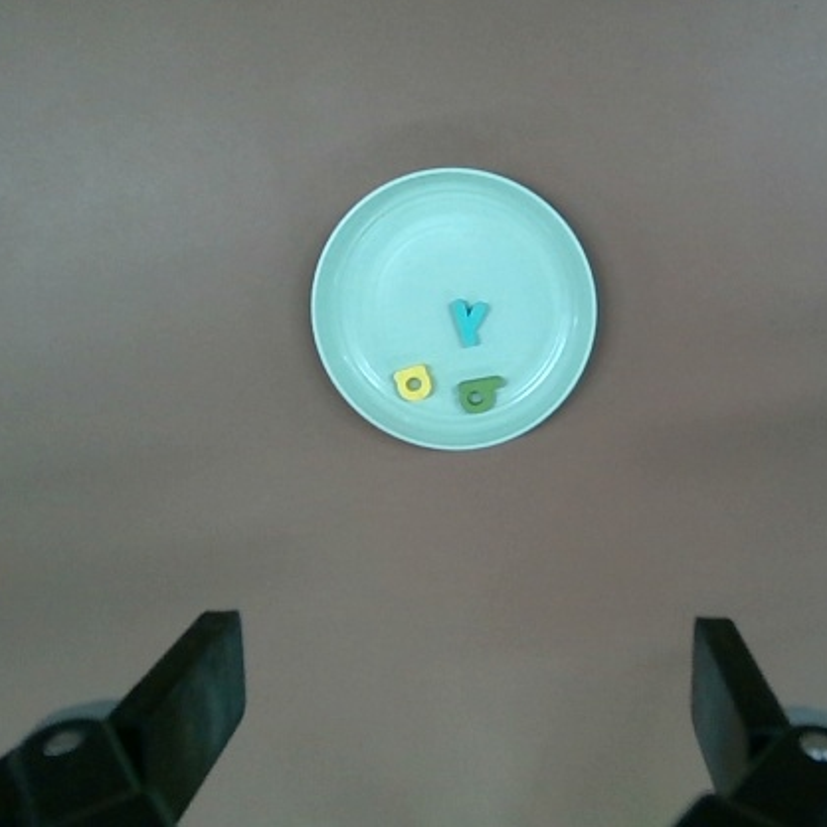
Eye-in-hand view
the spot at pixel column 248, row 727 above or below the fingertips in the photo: below
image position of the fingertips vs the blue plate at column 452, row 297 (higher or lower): lower
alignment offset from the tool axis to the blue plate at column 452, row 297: 3.8cm to the left / 5.6cm up
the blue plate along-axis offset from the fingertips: 39.5cm
